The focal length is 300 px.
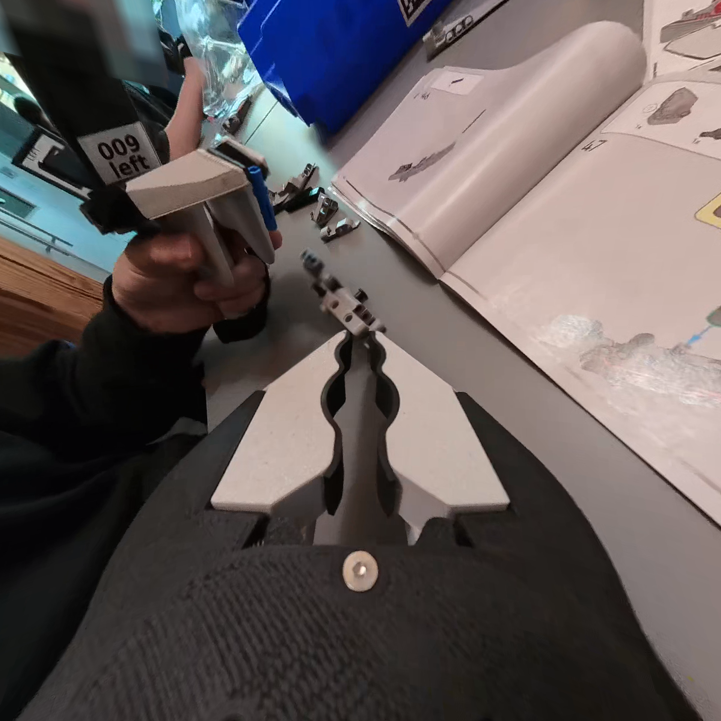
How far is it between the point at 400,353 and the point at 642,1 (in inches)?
9.47

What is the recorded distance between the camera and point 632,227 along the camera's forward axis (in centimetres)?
12.1

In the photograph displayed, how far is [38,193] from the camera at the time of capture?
351.0 centimetres

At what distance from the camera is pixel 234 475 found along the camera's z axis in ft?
0.226

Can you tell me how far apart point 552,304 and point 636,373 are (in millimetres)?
39

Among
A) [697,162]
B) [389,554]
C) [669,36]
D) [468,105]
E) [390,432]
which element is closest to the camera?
[389,554]

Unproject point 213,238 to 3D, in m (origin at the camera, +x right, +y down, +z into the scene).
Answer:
(-0.071, -0.059, 0.146)

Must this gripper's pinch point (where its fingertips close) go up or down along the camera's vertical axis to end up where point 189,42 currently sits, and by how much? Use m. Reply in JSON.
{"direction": "up", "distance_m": 0.614}

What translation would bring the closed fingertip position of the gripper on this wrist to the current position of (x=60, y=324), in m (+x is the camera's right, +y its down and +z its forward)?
(-0.604, -0.059, 0.457)

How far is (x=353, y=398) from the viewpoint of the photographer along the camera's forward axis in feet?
0.585

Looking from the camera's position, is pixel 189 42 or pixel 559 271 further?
pixel 189 42

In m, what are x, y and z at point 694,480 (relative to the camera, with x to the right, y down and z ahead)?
(0.098, 0.035, 0.088)

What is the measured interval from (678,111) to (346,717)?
0.216m

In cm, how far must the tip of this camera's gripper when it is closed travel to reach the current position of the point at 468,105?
18.7

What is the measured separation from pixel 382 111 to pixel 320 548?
363 mm

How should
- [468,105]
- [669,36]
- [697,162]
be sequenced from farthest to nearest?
1. [468,105]
2. [669,36]
3. [697,162]

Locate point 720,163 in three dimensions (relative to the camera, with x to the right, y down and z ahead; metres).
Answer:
(0.133, -0.073, 0.112)

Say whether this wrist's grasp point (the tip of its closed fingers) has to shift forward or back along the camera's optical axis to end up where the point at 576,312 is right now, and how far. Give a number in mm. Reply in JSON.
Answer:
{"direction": "back", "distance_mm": 30}

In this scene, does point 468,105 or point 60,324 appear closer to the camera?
point 468,105

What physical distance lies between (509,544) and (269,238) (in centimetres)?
16.8

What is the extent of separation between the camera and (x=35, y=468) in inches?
9.52

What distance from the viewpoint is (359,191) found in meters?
0.257

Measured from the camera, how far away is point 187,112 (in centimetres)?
73.8

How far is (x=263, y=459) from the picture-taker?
0.072 metres

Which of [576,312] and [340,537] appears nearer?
[576,312]

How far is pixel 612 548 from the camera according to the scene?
94 mm
